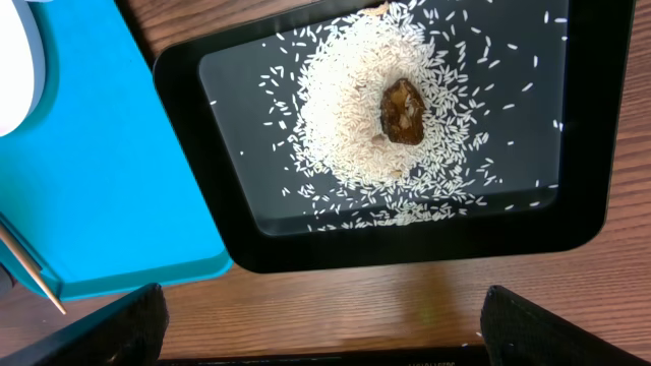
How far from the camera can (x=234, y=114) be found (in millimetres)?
260

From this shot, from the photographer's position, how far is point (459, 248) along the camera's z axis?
0.255 m

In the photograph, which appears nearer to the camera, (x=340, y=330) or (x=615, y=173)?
(x=615, y=173)

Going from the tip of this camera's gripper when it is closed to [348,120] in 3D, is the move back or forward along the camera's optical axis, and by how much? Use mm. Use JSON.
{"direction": "forward", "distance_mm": 150}

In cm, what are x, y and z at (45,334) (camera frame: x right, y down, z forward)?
(-39.6, 21.9, 46.7)

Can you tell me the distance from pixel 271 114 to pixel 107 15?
14.1cm

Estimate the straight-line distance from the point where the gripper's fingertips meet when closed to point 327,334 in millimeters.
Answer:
299

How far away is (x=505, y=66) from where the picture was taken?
0.212 m

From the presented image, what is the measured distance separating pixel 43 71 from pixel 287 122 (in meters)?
0.211

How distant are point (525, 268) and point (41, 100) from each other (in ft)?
1.464

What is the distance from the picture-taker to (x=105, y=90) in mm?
273

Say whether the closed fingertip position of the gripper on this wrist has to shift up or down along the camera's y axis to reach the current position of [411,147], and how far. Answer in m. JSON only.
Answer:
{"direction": "up", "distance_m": 0.060}

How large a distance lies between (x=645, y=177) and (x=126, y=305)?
1.025 feet

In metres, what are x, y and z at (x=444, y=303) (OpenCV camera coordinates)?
(0.115, 0.115, 0.311)

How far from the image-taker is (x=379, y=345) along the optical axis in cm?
33.9

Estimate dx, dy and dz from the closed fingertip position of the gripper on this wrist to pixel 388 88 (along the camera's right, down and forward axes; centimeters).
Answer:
(4.6, -9.9, 13.5)

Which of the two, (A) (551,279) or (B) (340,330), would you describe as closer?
(A) (551,279)

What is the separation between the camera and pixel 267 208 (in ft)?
0.975

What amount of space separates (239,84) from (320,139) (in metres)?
0.074

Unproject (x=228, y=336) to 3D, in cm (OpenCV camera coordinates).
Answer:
(-11.3, 18.5, 39.4)

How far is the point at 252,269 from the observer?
283mm

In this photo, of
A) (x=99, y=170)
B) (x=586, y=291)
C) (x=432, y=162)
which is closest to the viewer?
(x=432, y=162)

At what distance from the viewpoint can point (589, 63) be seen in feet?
0.633

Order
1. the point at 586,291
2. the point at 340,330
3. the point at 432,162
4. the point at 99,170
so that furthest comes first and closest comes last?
the point at 340,330, the point at 99,170, the point at 586,291, the point at 432,162

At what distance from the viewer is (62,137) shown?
303mm

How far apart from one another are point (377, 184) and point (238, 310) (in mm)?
225

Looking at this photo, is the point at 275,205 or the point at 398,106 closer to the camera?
the point at 398,106
